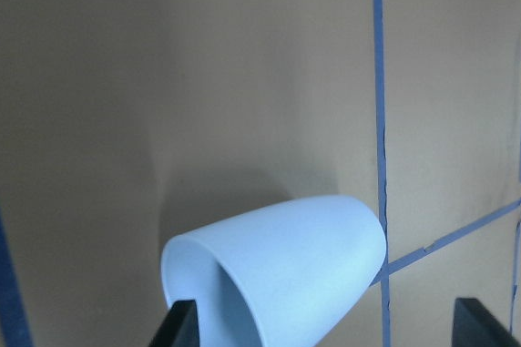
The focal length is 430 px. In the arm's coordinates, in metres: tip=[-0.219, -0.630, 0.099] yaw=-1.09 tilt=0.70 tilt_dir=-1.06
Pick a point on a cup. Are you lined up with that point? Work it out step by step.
Cup: pixel (273, 274)
Going straight down, the gripper lands at: (280, 287)
Gap right in the picture ≈ -0.001 m
Gap up in the picture ≈ 0.005 m
Picture right, in the arm's axes = (cos(yaw), sin(yaw)) = (cos(-1.09), sin(-1.09)) = (0.462, -0.887)
Picture up, in the arm's axes = (-sin(yaw), cos(yaw)) = (0.887, 0.462)
Move = gap right * picture right + gap up * picture up = -0.001 * (0.462, -0.887) + 0.005 * (0.887, 0.462) = (0.004, 0.003) m
Goal = tip + move = (-0.219, -0.630) + (0.004, 0.003) = (-0.215, -0.627) m
Length of the move = sqrt(0.004^2 + 0.003^2) = 0.005 m
Lined up (within 0.02 m)? 0.005 < 0.02, so yes
